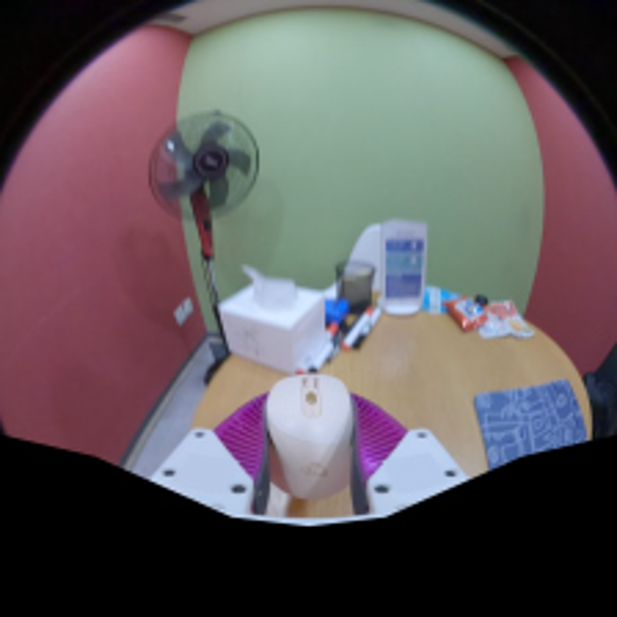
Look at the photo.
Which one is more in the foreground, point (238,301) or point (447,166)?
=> point (238,301)
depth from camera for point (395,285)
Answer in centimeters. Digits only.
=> 49.9
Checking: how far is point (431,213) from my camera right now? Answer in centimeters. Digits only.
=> 110.4
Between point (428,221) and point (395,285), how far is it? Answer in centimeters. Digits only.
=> 88.2
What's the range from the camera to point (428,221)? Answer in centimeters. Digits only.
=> 113.0
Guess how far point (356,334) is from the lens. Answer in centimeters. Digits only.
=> 43.7
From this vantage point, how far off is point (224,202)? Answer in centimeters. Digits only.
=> 84.0
